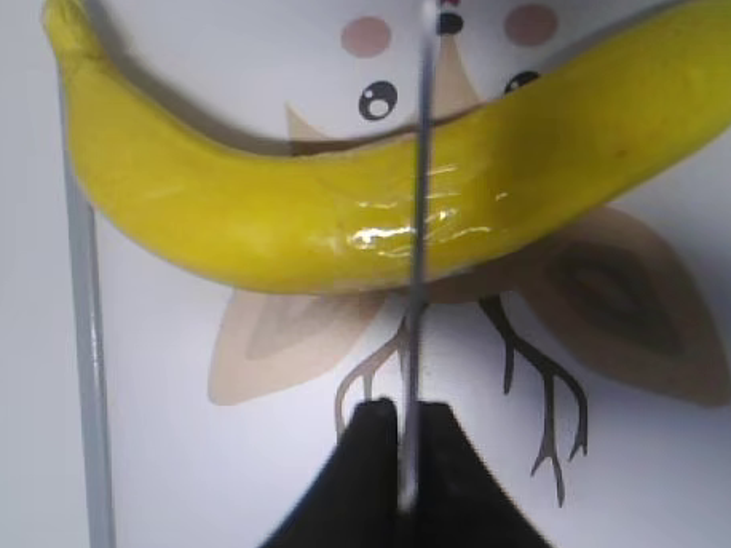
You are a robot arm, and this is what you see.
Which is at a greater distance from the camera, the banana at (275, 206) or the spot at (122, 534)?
Farther: the spot at (122, 534)
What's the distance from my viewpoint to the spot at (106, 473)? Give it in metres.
0.232 metres.
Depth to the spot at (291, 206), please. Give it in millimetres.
Looks like 179 millimetres.
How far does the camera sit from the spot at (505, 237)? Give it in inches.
That's 6.8 inches.
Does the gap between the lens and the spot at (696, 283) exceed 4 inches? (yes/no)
Yes
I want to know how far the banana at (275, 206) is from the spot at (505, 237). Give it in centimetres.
Close to 5.3 centimetres.
